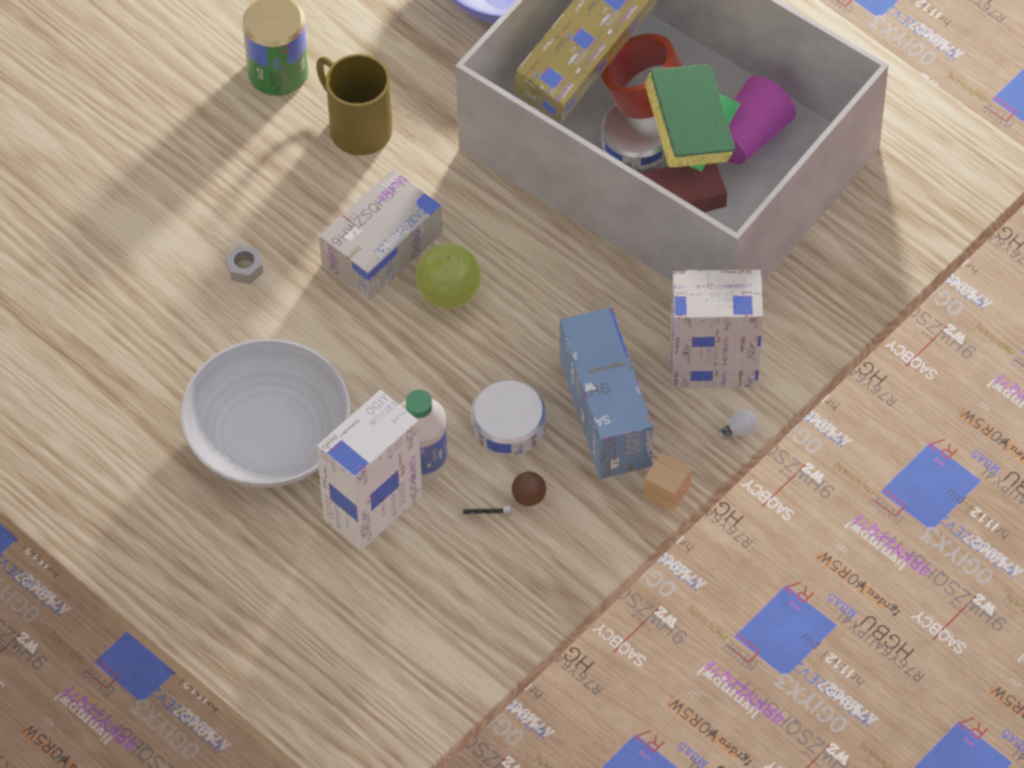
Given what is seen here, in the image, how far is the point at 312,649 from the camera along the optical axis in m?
4.899

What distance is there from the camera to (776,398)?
5061mm

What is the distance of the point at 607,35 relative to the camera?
5.138 metres

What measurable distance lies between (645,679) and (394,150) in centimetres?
91.6

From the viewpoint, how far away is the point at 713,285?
195.30 inches

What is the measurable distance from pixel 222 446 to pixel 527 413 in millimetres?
349

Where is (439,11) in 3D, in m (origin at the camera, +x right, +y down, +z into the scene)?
(-0.088, -0.451, 5.350)

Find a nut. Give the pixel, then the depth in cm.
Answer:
[244,256], 515.9 cm

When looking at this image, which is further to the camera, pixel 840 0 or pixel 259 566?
pixel 840 0

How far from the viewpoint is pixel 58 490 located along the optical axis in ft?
16.429

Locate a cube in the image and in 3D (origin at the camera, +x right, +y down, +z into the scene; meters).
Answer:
(667,481), at (0.175, 0.110, 4.961)

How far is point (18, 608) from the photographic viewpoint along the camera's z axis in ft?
19.211

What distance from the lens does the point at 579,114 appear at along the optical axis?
526.6cm

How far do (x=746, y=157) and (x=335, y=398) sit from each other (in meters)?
0.575

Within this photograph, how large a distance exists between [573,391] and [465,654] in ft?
1.146

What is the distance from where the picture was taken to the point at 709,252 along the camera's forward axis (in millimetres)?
5037

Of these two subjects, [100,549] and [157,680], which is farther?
[157,680]

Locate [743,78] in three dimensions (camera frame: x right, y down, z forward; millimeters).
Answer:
(277, -366, 5290)

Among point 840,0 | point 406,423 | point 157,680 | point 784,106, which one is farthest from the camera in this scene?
point 840,0
